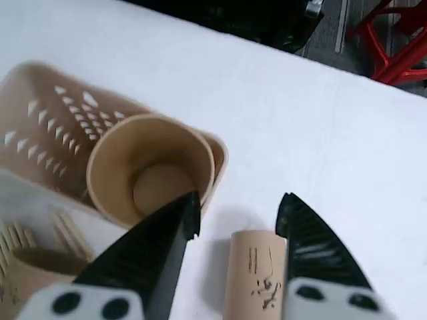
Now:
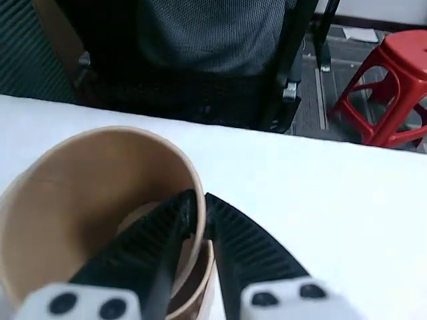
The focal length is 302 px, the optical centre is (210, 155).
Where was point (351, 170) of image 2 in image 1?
[361, 110]
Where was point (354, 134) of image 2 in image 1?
[368, 64]
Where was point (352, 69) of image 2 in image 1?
out of view
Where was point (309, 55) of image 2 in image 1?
out of view
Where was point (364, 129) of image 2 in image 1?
[380, 59]
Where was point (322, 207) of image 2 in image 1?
[322, 144]
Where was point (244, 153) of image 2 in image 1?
[255, 73]
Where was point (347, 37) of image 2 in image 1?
out of view
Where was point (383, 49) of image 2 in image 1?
out of view
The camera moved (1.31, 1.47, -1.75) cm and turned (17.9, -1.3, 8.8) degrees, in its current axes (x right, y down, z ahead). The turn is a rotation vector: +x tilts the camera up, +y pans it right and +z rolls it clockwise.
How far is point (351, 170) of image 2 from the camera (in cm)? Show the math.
Same point in image 1: (361, 110)
Lens distortion: small
Corrected for the turn = (361, 110) rotated by (-17.9, 1.3, -8.8) degrees = (367, 181)
Parallax in x = 367 − 351 = 16 px
Pixels from centre = 367 − 210 = 157 px
Depth = (focal length × move right − pixels from centre × move ahead) / parallax = (302 × 1.31 − 157 × (-1.75)) / 16 = (395.62 − (-274.75)) / 16 = 670.37 / 16 = 41.9 cm
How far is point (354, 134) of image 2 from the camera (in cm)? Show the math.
Same point in image 1: (368, 64)
Lens distortion: small
Corrected for the turn = (368, 64) rotated by (-17.9, 1.3, -8.8) degrees = (360, 138)
Parallax in x = 360 − 354 = 6 px, too small to triangulate
Depth by eye ≈ 135.2 cm
